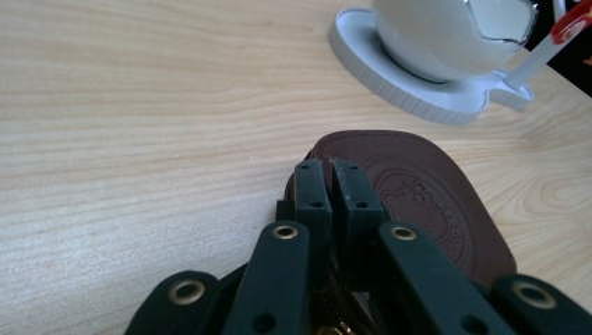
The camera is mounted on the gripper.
Range to the point at (155, 116) in mm? Number only. Answer: 155
The point at (130, 63) — depth in mm? Number only. Answer: 173
The point at (310, 140) — depth in mm? Number only. Answer: 187
Which lies at the greater depth: the point at (20, 239) or the point at (78, 62)? Answer: point at (78, 62)
